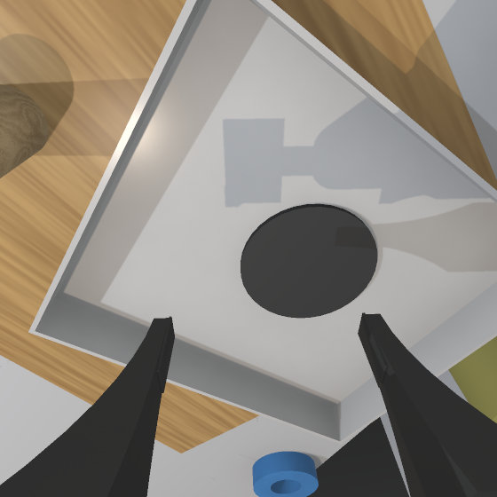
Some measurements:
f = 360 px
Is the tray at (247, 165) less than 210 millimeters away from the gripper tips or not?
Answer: yep
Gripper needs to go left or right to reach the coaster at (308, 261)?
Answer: right
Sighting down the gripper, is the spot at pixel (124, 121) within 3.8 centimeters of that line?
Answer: nope
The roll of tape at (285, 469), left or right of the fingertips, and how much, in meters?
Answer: right 0.031 meters
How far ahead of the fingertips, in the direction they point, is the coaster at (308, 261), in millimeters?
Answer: 80 millimeters
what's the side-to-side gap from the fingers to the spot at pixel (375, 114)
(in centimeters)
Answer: right 5.9 centimeters
